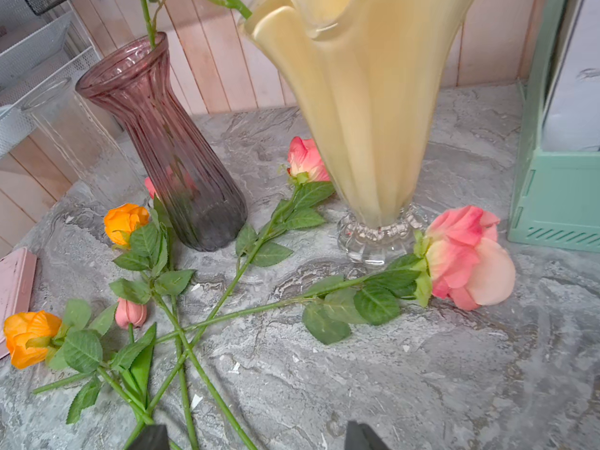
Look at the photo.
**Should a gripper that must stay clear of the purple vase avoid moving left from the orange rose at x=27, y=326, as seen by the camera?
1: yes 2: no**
2: no

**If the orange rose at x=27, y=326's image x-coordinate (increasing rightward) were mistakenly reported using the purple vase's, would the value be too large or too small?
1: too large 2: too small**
1: too large

